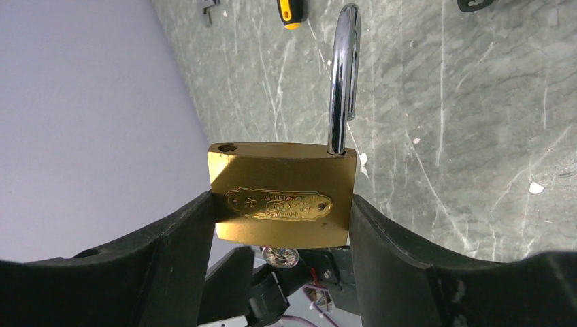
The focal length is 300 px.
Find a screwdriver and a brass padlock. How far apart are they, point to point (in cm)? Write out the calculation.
Screwdriver: at (289, 20), depth ≈ 35.4 cm
Brass padlock: at (283, 183), depth ≈ 12.9 cm
Gap across the image ≈ 18.0 cm
Depth gap = 35.4 − 12.9 = 22.5 cm
Total distance = √(gap across the image² + depth gap²) = √(18.0² + 22.5²) = 28.8 cm
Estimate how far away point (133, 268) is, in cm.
6.8
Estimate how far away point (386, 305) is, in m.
0.08
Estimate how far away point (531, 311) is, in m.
0.04
